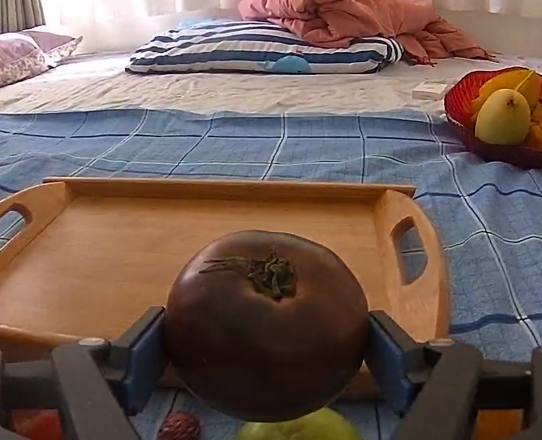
Q: How far does the dark tomato at (267, 326) lie from the point of view of this shot? [mm]
Write 'missing' for anything that's not in the picture.
A: 115 millimeters
